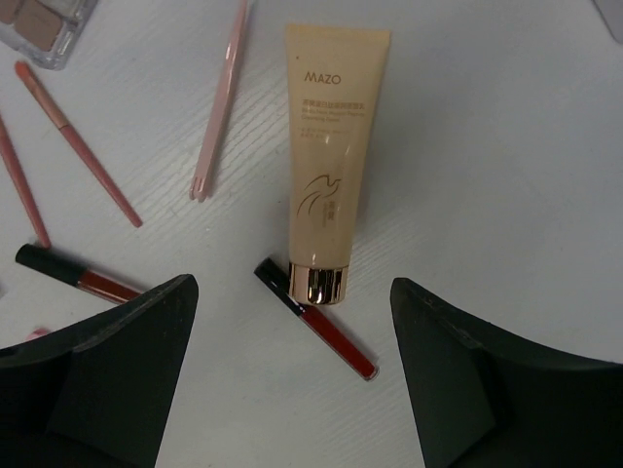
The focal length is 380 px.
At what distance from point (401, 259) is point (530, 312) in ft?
0.304

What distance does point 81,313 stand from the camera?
0.242 meters

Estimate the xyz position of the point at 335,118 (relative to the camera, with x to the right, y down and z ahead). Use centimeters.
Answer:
(1.4, -6.2, 19.4)

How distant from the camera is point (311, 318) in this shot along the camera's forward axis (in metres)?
0.234

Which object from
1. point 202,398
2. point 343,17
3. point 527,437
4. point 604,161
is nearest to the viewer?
point 527,437

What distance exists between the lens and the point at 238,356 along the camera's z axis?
250mm

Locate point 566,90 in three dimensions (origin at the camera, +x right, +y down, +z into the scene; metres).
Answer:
(0.140, -0.081, 0.204)

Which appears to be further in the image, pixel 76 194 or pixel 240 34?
pixel 76 194

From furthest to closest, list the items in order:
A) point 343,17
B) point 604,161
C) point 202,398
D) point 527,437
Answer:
point 202,398, point 604,161, point 343,17, point 527,437

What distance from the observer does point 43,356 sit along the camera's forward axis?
70 mm

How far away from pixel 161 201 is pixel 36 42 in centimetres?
9.9

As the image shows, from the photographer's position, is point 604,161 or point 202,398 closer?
point 604,161

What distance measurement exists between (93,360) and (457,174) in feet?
0.656

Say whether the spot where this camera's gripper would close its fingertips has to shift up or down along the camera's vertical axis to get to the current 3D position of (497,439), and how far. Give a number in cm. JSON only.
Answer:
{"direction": "down", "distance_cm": 1.9}

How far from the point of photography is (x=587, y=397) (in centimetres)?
4.8

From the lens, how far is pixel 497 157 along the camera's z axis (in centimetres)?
21.4

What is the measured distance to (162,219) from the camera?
0.737ft

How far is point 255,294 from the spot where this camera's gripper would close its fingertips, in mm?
94

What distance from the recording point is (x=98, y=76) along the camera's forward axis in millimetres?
202

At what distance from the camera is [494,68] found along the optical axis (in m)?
0.201

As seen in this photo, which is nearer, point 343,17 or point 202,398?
point 343,17

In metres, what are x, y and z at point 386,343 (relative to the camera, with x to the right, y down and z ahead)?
(0.052, 0.067, 0.248)

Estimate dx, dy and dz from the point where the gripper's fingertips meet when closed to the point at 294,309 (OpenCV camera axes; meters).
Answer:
(-0.002, 0.025, 0.082)

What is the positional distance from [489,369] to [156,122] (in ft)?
0.664

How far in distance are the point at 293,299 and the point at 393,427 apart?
0.124 m

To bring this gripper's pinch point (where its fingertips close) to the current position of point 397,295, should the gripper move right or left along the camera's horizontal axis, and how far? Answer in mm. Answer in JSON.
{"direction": "right", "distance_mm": 39}

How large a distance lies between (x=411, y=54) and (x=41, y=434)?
0.213 metres
